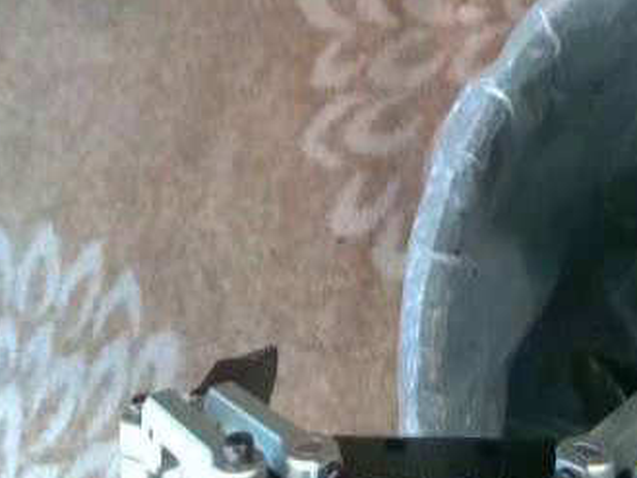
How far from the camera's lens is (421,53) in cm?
43.2

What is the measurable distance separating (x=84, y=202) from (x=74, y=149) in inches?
1.45

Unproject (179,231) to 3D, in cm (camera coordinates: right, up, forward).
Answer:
(-9.7, 0.6, 46.2)

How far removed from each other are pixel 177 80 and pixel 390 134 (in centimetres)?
17.4

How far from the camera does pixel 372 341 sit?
16.38 inches

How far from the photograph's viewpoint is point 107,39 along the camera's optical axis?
52.2 cm

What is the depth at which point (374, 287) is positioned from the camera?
418 millimetres

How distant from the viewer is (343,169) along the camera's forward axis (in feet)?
1.411

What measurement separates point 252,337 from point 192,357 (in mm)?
43

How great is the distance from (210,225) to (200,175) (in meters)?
0.031

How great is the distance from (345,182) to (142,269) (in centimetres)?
15.3

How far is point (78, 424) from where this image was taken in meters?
0.455

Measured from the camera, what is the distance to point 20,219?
50.9 centimetres

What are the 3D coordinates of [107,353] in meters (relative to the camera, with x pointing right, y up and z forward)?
(-0.143, -0.057, 0.459)

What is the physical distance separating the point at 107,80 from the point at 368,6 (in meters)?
0.215

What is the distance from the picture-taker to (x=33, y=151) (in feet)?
1.706

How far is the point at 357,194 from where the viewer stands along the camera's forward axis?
42.4 cm

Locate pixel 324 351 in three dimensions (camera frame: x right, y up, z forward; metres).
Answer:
(0.005, -0.053, 0.409)
